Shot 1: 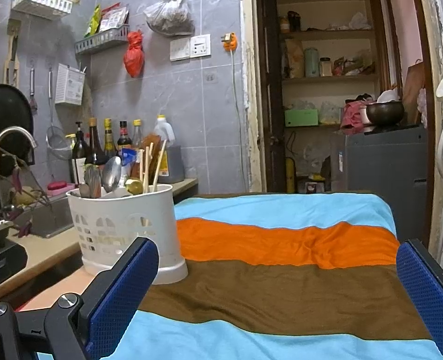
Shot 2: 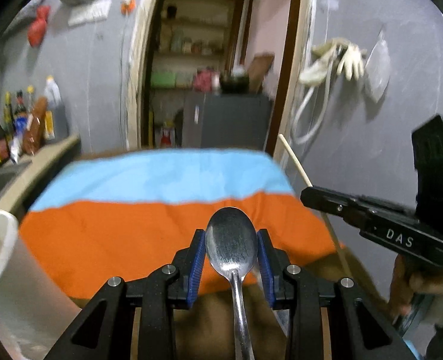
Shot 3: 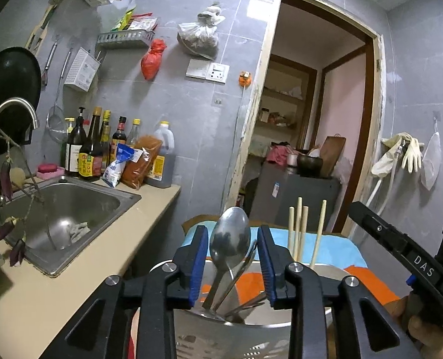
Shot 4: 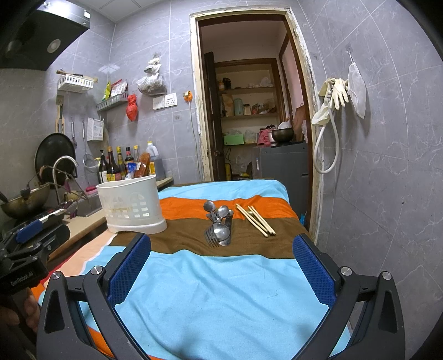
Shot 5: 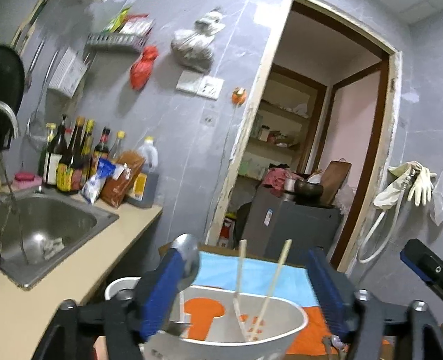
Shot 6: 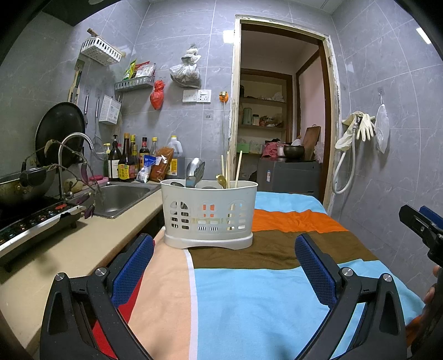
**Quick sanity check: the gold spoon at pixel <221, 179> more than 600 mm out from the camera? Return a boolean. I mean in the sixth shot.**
false

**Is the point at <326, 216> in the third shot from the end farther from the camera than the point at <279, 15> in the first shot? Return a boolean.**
false

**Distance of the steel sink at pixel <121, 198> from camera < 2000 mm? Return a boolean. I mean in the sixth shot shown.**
true

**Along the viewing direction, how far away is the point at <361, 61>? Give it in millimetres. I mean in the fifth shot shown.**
~1423 mm

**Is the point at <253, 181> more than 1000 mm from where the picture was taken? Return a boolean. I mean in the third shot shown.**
true

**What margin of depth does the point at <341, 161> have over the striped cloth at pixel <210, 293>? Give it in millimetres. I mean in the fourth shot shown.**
~638 mm

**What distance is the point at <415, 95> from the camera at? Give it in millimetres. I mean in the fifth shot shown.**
~776 mm

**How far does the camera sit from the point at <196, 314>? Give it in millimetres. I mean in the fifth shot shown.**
~205 mm

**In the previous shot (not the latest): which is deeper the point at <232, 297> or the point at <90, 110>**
the point at <90, 110>

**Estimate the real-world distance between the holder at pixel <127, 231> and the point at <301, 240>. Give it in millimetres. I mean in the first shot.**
~288 mm

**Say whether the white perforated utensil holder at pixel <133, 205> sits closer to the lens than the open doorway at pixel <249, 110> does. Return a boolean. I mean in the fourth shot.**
true

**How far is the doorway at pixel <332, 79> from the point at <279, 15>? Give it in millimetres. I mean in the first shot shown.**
~729 mm

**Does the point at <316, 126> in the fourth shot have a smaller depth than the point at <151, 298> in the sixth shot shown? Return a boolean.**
false

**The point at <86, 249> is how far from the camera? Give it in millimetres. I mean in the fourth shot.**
~283 mm

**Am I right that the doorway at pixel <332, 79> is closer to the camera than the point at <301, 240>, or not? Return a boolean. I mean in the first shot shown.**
false

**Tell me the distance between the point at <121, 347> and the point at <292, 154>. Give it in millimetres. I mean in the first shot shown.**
~2109 mm

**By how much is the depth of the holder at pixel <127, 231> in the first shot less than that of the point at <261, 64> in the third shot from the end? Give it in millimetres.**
1504 mm

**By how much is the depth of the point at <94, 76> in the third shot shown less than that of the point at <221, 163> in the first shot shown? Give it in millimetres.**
488 mm

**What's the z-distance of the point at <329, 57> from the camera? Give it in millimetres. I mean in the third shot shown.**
~1589 mm

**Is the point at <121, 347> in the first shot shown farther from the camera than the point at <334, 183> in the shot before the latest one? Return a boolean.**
false

